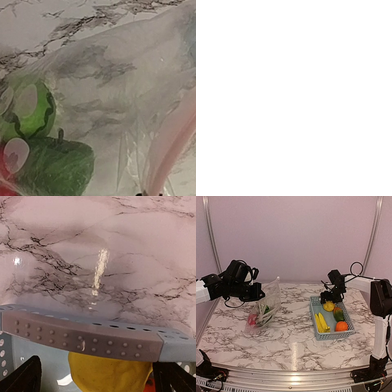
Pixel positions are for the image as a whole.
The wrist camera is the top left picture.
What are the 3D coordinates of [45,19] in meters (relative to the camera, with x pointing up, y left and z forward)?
(0.118, 0.084, 0.366)

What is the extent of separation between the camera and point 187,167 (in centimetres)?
36.4

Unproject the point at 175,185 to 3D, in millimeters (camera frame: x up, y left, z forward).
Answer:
(-137, -113, 354)

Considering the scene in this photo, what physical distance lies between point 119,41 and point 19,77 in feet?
0.526

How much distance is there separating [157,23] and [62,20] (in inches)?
6.34

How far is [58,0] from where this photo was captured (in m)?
0.379

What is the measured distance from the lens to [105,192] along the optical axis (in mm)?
323

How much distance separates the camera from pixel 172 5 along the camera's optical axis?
0.435 meters

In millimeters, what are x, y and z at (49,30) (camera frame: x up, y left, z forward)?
(99, 76, 363)

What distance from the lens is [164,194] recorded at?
347mm

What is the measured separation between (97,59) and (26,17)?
12.9 cm

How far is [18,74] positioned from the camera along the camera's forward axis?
33.4 centimetres

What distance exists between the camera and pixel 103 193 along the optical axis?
1.059ft

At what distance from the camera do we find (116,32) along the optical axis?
388 millimetres

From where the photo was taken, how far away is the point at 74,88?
341 mm
